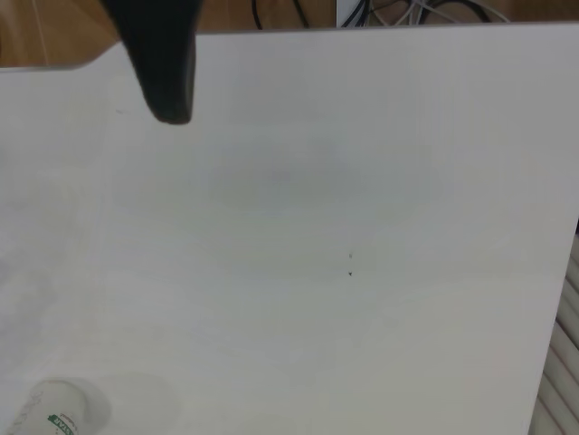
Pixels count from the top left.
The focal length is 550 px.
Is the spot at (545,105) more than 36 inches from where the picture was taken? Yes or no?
No
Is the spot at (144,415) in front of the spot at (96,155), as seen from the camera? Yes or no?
No
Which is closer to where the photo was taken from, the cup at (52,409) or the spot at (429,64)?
The spot at (429,64)
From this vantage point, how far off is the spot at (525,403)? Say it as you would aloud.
Twenty-six inches
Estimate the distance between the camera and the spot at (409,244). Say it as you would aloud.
Twenty-two inches
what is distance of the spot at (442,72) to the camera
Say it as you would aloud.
Nineteen inches
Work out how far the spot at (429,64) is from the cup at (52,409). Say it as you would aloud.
Nineteen inches
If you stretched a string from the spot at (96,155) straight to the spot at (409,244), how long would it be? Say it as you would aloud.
Twelve inches
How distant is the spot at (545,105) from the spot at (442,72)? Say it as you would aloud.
Four inches
